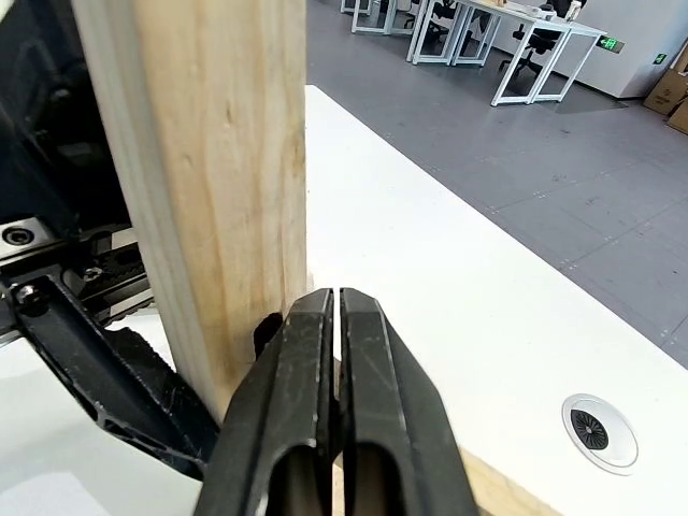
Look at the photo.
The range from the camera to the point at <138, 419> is 8.6 cm.
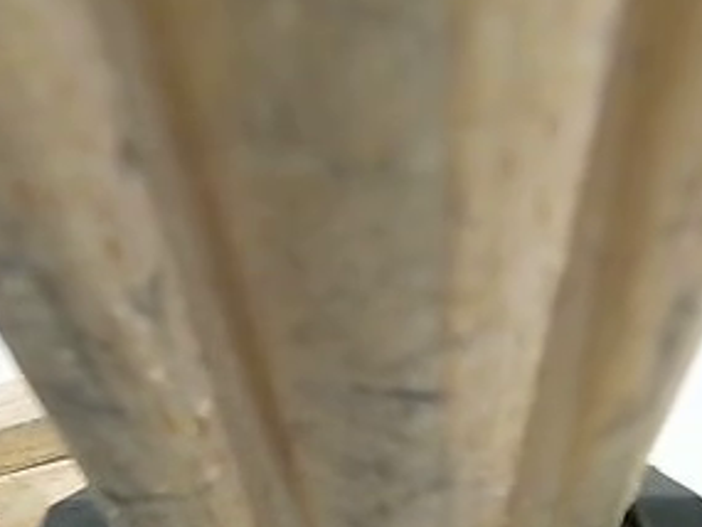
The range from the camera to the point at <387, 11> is 3.7 cm.
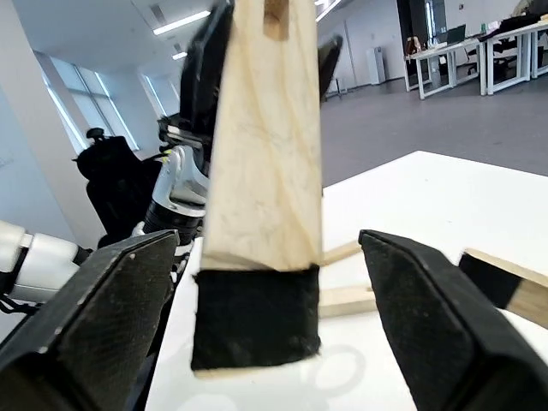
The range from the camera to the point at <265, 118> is 12.3 cm.
